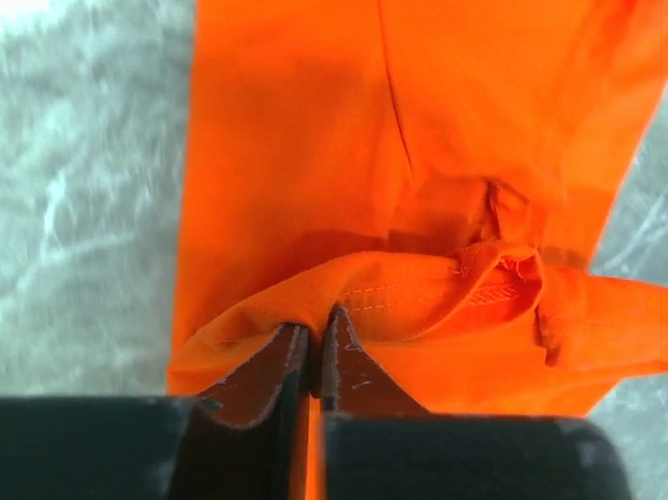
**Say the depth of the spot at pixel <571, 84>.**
Approximately 21.5cm.

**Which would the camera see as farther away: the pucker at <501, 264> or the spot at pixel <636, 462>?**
The spot at pixel <636, 462>.

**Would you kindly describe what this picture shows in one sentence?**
A dark two-fingered gripper is at a bright orange piece of fabric with visible stitching, which lies partly folded on a grey, marble-patterned surface.

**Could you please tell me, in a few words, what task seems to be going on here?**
Handling or folding a piece of fabric

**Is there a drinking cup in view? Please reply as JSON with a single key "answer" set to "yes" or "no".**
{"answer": "no"}

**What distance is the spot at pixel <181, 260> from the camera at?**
Approximately 17.0cm.

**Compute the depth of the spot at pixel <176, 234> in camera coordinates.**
Approximately 16.9cm.

